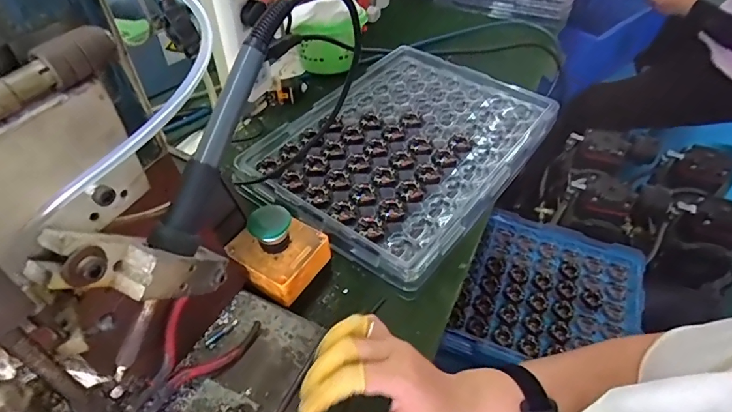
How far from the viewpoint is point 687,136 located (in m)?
1.26

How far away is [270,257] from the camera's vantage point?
0.43 meters

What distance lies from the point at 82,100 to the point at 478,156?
0.49m

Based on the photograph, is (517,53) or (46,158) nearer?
(46,158)

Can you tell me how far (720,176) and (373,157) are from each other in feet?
2.55

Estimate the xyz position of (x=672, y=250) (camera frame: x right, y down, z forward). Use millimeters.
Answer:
(589, 85, 875)

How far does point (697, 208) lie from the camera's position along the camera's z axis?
83.1 cm

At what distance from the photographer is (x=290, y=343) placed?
15.12 inches

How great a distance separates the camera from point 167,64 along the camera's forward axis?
0.70 meters

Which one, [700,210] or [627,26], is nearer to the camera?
[700,210]

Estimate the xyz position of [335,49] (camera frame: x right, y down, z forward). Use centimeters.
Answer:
(-4.9, -24.6, 71.4)

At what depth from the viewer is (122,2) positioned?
2.607ft

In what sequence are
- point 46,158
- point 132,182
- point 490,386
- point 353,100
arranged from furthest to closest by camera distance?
point 353,100 > point 490,386 > point 132,182 > point 46,158

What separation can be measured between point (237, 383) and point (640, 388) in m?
0.29

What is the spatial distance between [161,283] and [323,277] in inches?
11.35

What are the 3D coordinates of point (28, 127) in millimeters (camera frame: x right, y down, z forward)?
(-119, -28, 160)

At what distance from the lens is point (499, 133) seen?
61.6 centimetres

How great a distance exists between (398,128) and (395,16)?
0.57 metres

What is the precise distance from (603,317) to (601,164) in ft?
1.28

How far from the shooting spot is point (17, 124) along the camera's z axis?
15.7 cm

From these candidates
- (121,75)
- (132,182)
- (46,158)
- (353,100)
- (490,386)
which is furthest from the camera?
(353,100)

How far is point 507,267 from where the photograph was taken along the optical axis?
75.6 centimetres

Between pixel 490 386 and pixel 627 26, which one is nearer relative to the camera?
pixel 490 386
